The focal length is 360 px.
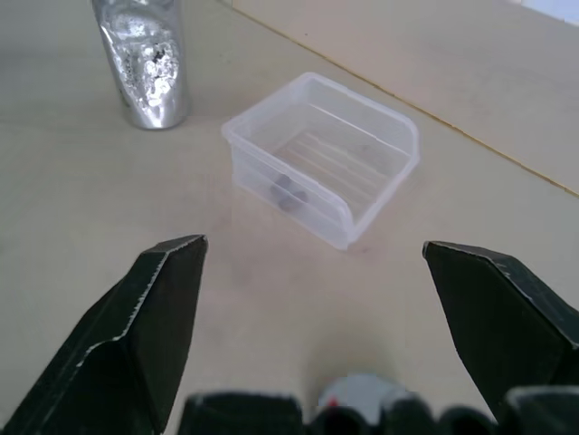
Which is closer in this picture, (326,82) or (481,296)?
(481,296)

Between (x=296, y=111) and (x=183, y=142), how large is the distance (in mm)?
94

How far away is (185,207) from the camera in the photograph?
0.245 metres

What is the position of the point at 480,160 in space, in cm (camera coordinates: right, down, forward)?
(17.4, -5.1, 31.6)

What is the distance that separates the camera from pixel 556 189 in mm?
303

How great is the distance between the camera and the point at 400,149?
276mm

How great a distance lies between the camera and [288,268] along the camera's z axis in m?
0.225

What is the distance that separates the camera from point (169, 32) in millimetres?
252

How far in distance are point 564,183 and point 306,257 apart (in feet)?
0.820

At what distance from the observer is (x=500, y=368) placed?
0.071m

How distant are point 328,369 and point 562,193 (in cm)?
26.2

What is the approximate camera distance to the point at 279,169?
0.220 metres

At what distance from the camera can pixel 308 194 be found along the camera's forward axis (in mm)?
227

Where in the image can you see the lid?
[361, 392]

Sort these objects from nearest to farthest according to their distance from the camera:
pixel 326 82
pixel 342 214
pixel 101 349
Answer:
pixel 101 349
pixel 342 214
pixel 326 82

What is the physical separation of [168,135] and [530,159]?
32.4cm

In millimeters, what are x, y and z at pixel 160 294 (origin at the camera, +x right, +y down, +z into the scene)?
(-24, 15, 69)

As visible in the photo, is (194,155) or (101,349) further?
(194,155)
